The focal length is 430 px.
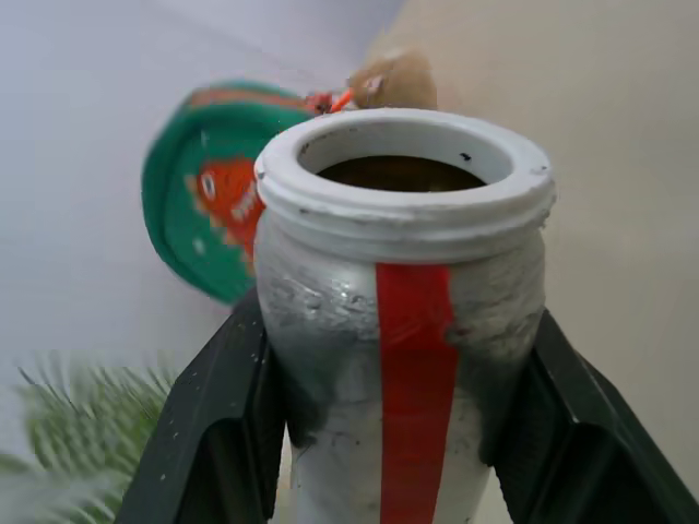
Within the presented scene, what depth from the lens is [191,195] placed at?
1.354 ft

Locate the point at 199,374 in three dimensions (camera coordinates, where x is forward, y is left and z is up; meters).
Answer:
(0.064, 0.022, -0.017)

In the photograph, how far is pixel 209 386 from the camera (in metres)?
0.061

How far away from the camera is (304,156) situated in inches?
2.62

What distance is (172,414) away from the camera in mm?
59

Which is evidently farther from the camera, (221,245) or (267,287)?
(221,245)

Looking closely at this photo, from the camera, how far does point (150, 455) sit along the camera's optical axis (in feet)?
0.185

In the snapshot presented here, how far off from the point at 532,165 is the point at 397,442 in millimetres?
45

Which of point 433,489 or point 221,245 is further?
point 221,245

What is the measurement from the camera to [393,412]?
0.061m

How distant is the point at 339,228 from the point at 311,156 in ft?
0.068

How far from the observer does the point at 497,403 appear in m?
0.064

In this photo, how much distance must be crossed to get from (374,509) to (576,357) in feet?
0.137

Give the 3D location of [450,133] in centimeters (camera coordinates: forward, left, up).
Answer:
(7.0, -1.7, 2.1)

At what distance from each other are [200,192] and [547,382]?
395 millimetres

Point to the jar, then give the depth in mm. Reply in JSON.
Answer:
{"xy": [404, 360], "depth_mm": 57}

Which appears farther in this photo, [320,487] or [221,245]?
[221,245]

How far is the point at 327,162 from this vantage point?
0.234 ft
